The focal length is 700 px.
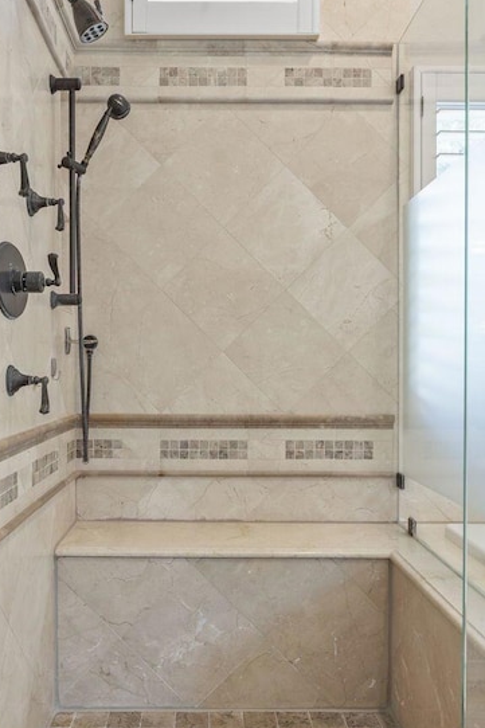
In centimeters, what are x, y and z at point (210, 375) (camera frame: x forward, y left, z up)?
(258, 12, -4)

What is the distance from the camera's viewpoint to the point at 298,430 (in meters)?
2.61

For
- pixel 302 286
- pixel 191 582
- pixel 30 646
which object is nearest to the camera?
pixel 30 646

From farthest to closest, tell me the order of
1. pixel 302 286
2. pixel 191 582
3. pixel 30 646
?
pixel 302 286, pixel 191 582, pixel 30 646

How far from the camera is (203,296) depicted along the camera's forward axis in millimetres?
2578

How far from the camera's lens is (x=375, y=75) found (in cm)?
263

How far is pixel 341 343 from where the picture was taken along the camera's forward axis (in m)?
2.62

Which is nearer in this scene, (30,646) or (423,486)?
(30,646)

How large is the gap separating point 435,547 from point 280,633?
21.9 inches

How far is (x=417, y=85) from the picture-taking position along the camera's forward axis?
2.45 metres

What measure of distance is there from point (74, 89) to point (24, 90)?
1.13 ft

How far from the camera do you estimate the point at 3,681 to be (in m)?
1.59

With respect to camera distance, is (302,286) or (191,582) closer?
(191,582)

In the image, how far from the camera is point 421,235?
243 centimetres

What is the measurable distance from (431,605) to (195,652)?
0.76m

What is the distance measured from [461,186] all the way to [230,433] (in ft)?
3.83

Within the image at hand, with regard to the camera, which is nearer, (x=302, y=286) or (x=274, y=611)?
(x=274, y=611)

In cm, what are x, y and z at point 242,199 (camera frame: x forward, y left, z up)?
(259, 0, 60)

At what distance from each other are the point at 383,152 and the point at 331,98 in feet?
0.91

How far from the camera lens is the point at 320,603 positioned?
222 centimetres

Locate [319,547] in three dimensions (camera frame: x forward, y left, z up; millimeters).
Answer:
(2267, -246, -593)

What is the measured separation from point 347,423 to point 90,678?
4.07 feet

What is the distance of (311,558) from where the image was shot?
7.25ft
